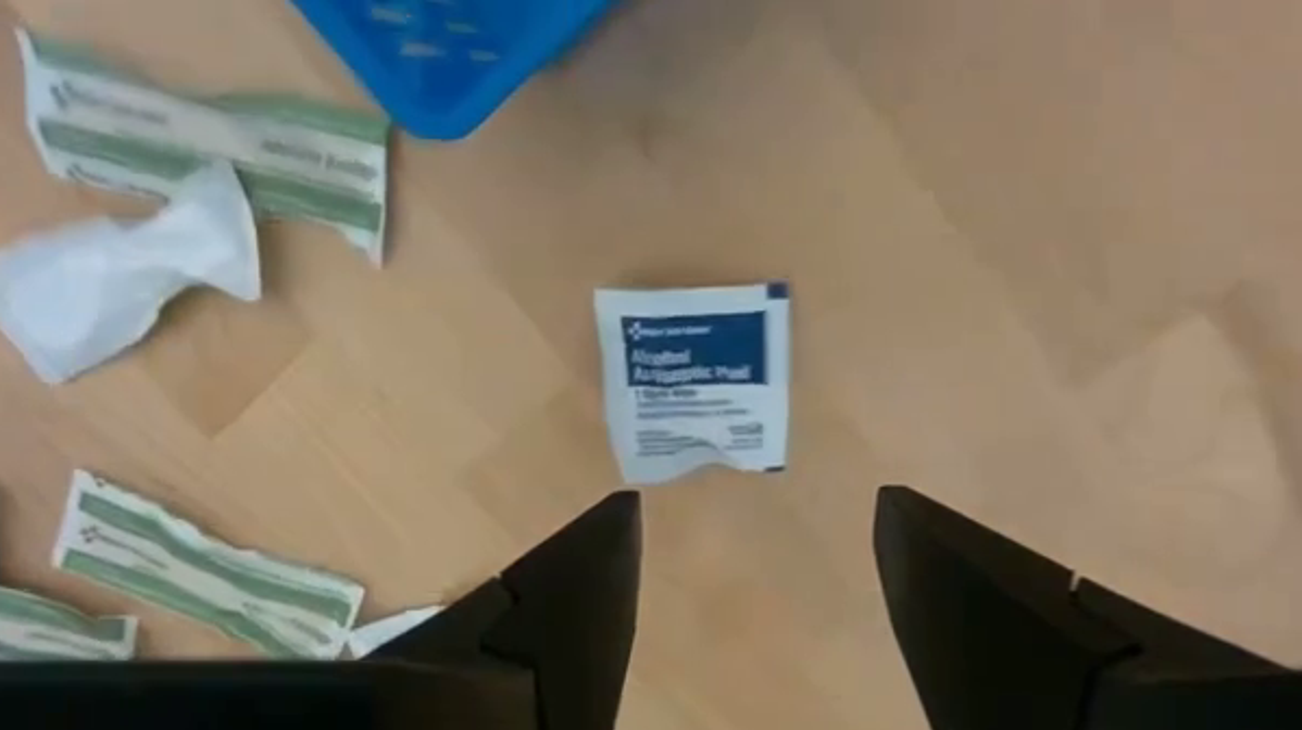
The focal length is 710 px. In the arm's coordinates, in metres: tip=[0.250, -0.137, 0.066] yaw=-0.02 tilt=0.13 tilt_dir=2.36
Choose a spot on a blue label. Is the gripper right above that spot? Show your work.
Blue label: at (690, 379)
Spot straight below the gripper: (764, 394)
Gap right in the image ≈ -0.018 m
Gap up in the image ≈ 0.004 m
Image right, in the arm's axes = (cos(yaw), sin(yaw)) = (cos(-0.02), sin(-0.02)) = (1.000, -0.020)
Image up, in the arm's axes = (-sin(yaw), cos(yaw)) = (0.020, 1.000)
Move = gap right × image right + gap up × image up = -0.018 × (1.000, -0.020) + 0.004 × (0.020, 1.000) = (-0.018, 0.004) m
Goal = tip + move = (0.250, -0.137) + (-0.018, 0.004) = (0.232, -0.133) m
Distance to move = √((-0.018)² + 0.004²) = 0.018 m
Lined up (within 0.02 m)? 0.018 < 0.02, so yes
